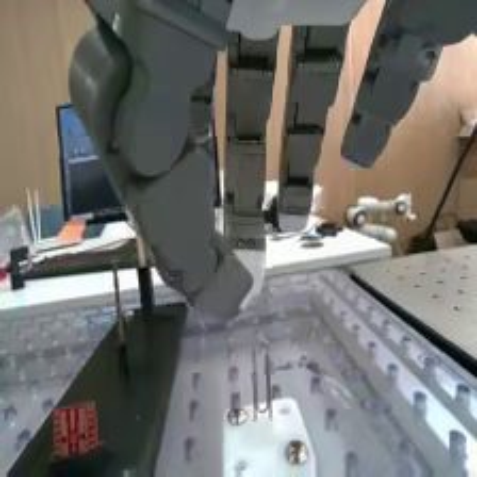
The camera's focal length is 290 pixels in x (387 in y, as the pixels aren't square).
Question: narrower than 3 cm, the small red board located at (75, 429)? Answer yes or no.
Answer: yes

